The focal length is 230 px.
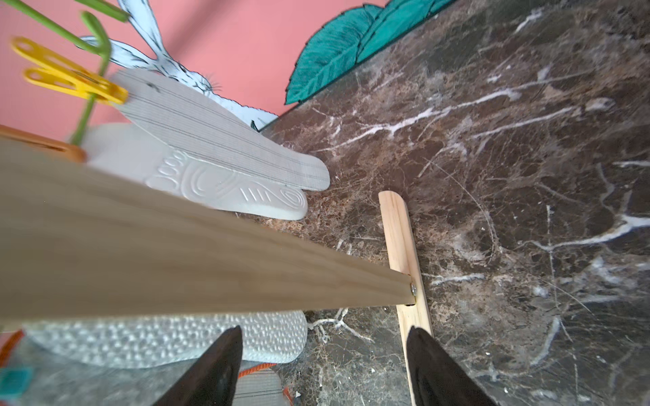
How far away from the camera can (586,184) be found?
197 millimetres

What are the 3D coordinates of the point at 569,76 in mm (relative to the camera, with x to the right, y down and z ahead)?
(245, -122, 224)

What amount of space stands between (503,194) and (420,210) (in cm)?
7.9

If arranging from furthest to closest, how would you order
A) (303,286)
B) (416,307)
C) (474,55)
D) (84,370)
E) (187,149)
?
(474,55) > (416,307) > (187,149) > (84,370) > (303,286)

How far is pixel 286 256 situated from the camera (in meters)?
0.089

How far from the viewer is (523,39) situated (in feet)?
0.842

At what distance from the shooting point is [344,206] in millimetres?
331

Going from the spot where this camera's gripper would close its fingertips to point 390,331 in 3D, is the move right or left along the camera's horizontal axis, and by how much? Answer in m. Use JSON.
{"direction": "right", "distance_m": 0.075}

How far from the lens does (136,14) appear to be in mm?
345

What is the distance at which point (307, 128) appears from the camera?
424 millimetres

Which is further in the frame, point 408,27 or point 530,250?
point 408,27

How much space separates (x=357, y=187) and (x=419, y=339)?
257 millimetres

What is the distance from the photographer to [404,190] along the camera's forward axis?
28.7 cm

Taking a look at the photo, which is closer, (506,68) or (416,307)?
(416,307)

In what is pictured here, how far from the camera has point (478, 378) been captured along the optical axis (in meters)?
0.201

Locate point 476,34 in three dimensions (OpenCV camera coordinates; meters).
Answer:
(0.198, -0.207, 0.290)

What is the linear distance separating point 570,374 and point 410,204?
18.1 centimetres

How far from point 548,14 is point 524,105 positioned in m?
0.105

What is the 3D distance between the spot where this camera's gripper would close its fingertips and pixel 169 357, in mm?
139

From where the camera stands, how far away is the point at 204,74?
432 mm

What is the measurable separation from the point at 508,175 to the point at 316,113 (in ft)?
1.006

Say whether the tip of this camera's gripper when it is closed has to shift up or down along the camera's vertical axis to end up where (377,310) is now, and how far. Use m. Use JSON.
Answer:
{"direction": "down", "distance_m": 0.060}

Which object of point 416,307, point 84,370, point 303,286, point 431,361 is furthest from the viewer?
point 416,307

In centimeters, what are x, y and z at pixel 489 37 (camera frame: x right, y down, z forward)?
(20.6, -19.7, 28.0)

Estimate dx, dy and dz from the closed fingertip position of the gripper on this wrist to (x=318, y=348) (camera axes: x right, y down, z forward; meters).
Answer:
(-0.005, 0.118, 0.198)

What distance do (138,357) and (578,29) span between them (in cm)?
47.0

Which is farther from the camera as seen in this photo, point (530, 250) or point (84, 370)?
point (530, 250)
